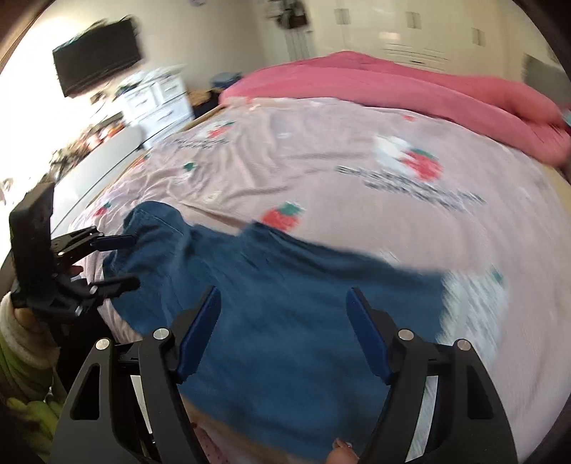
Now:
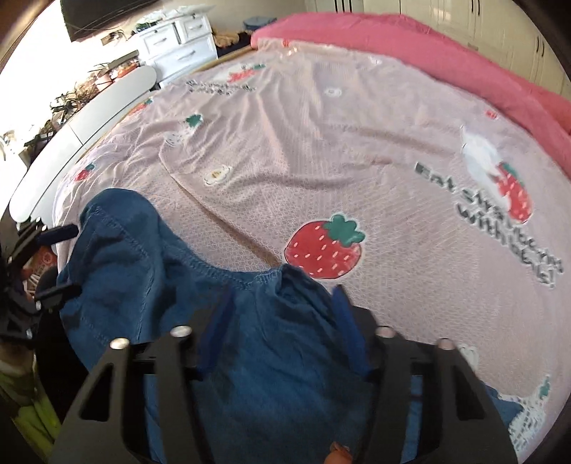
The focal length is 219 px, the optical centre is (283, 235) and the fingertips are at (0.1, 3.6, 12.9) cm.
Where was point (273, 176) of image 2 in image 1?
[247, 191]
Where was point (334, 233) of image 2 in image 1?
[284, 211]
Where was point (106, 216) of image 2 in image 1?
[147, 214]
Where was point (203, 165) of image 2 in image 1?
[201, 193]
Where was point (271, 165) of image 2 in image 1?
[245, 185]
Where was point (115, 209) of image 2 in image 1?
[153, 211]
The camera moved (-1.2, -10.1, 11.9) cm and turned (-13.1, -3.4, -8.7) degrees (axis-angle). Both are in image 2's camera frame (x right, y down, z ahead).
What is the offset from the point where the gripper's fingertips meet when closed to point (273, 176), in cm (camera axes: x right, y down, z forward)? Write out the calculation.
Same point in image 1: (247, 191)
Lens distortion: small
Without the rotation = (247, 191) rotated by (13.1, 3.4, 8.7) degrees = (269, 132)
Disparity in y = 132 - 176 = -44 px
Pixels from centre = 132 - 235 = -103 px
Depth = (focal length * move down - pixels from centre * move ahead) / disparity = (219 * (-10.1) - (-103) * 11.9) / (-44) = (-2211.9 - (-1225.7)) / (-44) = -986.2 / (-44) = 22.4 cm
Right of the camera = (x - centre x) * depth / focal length = (273 - 283) * 22.4 / 219 = -1.0 cm
Down from the camera = (y - centre y) * depth / focal length = (176 - 235) * 22.4 / 219 = -6.0 cm
From the fingertips = (right, down, depth) - fingertips = (-1.0, -6.0, 22.4) - (0.1, 3.6, 12.9) = (-1.1, -9.6, 9.5) cm
If I closed now, would that point be between the fingertips? no
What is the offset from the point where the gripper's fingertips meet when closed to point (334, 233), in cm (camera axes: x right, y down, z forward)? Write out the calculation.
Same point in image 1: (284, 211)
Lens distortion: small
Without the rotation = (284, 211) rotated by (13.1, 3.4, 8.7) degrees = (305, 160)
Disparity in y = 160 - 233 = -73 px
Pixels from centre = 160 - 235 = -75 px
Depth = (focal length * move down - pixels from centre * move ahead) / disparity = (219 * (-10.1) - (-75) * 11.9) / (-73) = (-2211.9 - (-892.5)) / (-73) = -1319.4 / (-73) = 18.1 cm
Right of the camera = (x - centre x) * depth / focal length = (334 - 283) * 18.1 / 219 = 4.2 cm
Down from the camera = (y - centre y) * depth / focal length = (233 - 235) * 18.1 / 219 = -0.2 cm
From the fingertips = (right, down, depth) - fingertips = (4.2, -0.2, 18.1) - (0.1, 3.6, 12.9) = (4.1, -3.8, 5.2) cm
If I closed now, would that point be between the fingertips? no
